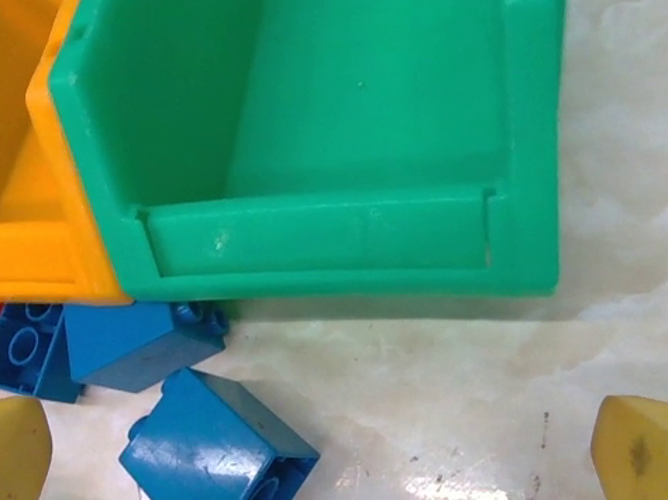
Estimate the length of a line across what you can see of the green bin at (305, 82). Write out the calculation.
Real size ~ 12.1 cm
Edges: (51, 85), (558, 85)
Apparent size = 558 - 51 = 507 px
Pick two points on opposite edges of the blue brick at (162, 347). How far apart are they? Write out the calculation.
Real size ~ 5.0 cm
Edges: (68, 347), (224, 347)
Apparent size = 224 - 68 = 156 px
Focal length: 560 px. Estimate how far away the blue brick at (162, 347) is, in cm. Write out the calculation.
Distance from the camera = focal length * real size / apparent size = 560 * 5.0 / 156 = 17.9 cm
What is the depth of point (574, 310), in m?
0.157
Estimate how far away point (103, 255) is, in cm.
16.2
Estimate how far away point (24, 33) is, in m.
0.273
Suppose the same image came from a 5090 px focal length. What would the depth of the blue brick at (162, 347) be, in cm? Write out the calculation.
Distance from the camera = focal length * real size / apparent size = 5090 * 5.0 / 156 = 163.1 cm
